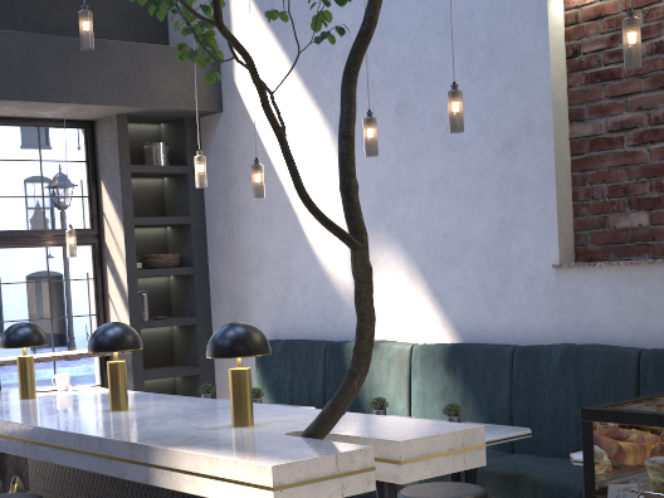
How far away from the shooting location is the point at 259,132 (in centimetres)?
888

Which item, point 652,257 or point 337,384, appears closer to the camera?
point 652,257

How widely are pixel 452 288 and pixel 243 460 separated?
3.91 meters

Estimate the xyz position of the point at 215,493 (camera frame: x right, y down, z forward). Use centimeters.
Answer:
(-39, 83, 372)

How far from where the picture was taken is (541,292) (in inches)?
267

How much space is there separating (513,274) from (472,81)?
49.5 inches

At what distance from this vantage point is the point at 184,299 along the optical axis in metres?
9.54

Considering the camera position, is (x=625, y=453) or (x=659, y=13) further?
(x=659, y=13)

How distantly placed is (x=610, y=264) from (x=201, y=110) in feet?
13.1

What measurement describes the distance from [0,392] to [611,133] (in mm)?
3840

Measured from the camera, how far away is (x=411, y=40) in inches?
297

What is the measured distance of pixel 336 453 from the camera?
3.65m

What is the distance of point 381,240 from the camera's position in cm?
784

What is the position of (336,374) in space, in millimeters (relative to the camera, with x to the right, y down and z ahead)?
(31, 899, 7965)

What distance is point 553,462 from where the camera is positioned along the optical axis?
6.28 meters

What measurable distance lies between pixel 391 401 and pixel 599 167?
210 cm

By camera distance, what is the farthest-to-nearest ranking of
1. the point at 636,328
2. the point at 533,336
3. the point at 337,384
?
the point at 337,384 > the point at 533,336 > the point at 636,328

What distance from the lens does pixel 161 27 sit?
32.1 feet

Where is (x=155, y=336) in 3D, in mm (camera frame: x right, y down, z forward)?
(-1530, 757, 9583)

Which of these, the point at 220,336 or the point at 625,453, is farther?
the point at 220,336

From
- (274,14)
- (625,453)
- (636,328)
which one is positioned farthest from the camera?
(636,328)

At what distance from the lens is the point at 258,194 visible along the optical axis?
23.9 feet

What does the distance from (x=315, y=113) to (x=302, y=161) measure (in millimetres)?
376
